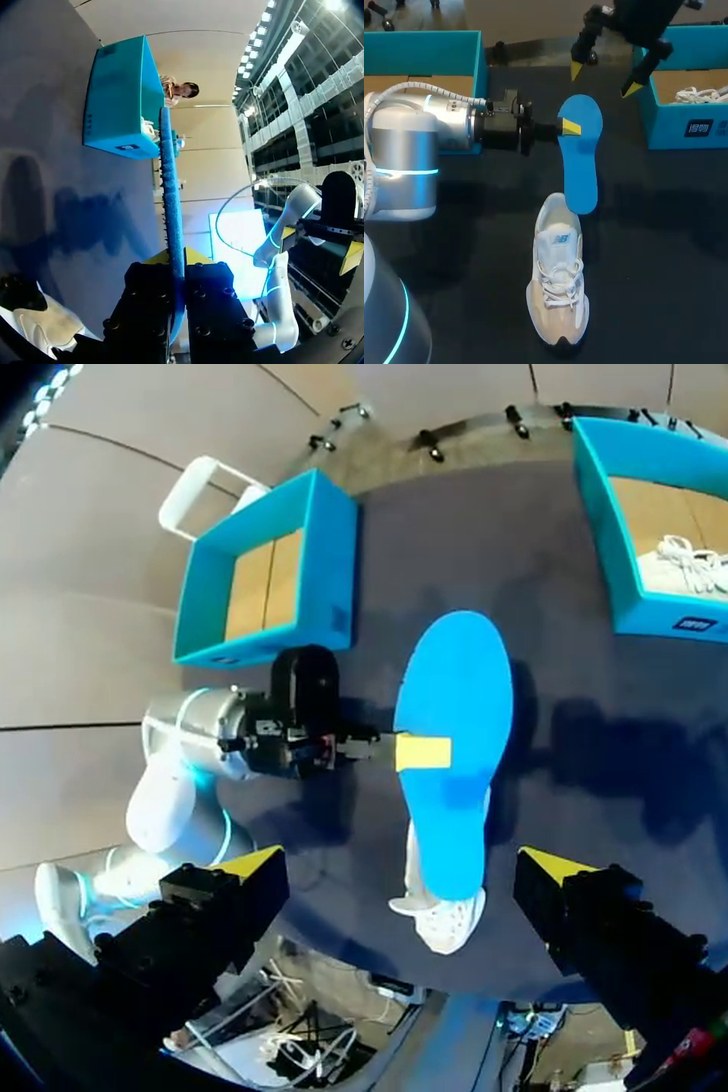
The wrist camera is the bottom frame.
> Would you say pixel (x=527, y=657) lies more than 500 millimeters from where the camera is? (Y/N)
N
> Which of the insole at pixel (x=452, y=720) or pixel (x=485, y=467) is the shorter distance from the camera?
the insole at pixel (x=452, y=720)
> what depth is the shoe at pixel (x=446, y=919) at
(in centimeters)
roughly 34.3 centimeters
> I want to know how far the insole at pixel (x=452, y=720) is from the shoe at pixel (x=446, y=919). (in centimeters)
roughly 27.8 centimeters
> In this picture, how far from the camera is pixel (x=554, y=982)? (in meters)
roughly 0.345 meters
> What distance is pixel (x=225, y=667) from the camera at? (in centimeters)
roughly 69.3 centimeters
